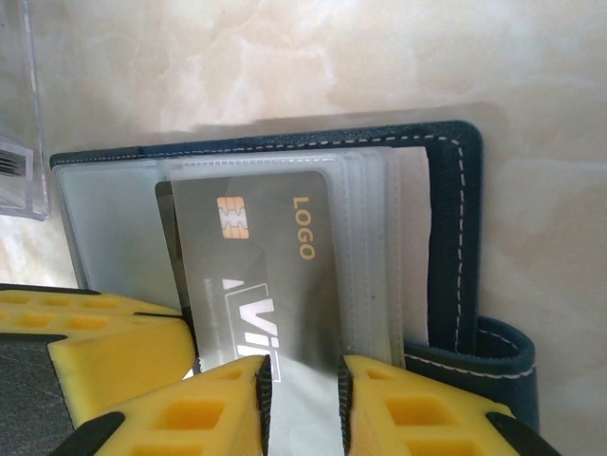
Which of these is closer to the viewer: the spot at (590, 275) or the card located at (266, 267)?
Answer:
spot at (590, 275)
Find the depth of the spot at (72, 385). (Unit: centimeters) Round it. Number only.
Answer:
8
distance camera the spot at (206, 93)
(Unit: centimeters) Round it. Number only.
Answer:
11
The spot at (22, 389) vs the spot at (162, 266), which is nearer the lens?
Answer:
spot at (22, 389)
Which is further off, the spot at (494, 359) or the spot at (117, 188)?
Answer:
spot at (117, 188)
